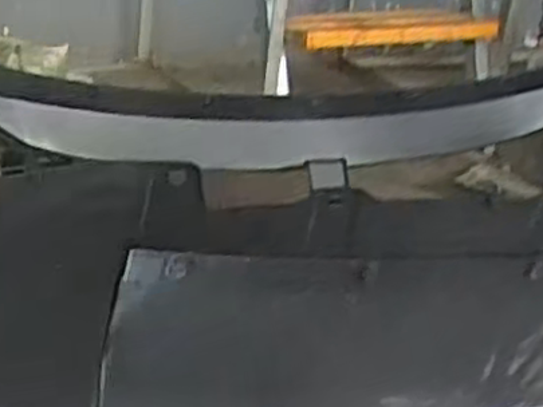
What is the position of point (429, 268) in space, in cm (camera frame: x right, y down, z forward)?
(14.2, 5.9, 83.8)

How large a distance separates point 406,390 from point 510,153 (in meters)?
1.466

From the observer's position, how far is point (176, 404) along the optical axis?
2.663ft

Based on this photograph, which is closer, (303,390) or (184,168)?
(184,168)

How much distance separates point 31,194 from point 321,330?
0.969 ft

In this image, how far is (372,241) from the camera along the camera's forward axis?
2.649 ft

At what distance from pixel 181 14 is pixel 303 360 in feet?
6.603

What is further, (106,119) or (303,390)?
(106,119)

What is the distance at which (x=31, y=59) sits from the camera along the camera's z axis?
53.37 inches

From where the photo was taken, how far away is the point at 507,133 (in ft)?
4.676

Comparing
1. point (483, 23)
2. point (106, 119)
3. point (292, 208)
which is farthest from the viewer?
point (483, 23)

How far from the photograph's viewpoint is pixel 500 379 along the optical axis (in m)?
0.961

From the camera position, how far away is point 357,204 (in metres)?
0.785

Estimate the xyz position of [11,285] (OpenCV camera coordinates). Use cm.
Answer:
(-20.8, 6.6, 72.2)

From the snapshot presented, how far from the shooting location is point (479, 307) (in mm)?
892

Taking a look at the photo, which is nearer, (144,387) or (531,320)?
(144,387)

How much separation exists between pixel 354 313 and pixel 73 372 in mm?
258

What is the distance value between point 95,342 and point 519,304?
41.6 cm

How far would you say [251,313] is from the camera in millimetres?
799

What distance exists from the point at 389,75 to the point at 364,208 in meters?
1.825

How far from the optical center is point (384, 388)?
2.934ft

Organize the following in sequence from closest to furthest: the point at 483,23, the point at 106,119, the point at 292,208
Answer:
the point at 292,208 < the point at 106,119 < the point at 483,23

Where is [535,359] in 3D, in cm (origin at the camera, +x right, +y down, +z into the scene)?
(27.2, 16.1, 96.3)
